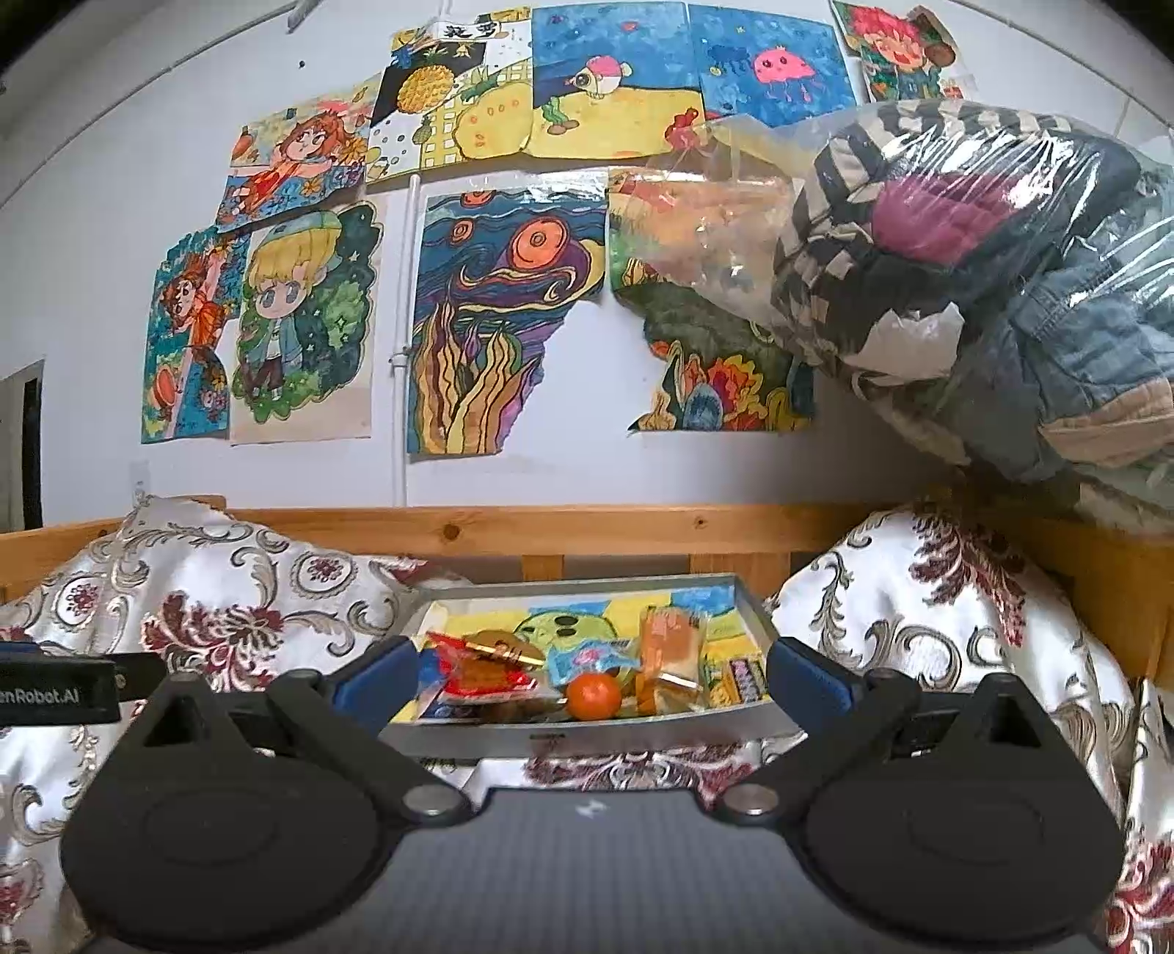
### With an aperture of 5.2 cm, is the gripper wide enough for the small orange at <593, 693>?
yes

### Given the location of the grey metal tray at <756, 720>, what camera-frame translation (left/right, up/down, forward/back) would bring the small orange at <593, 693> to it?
right by 11.3 cm; down by 2.4 cm; forward by 0.0 cm

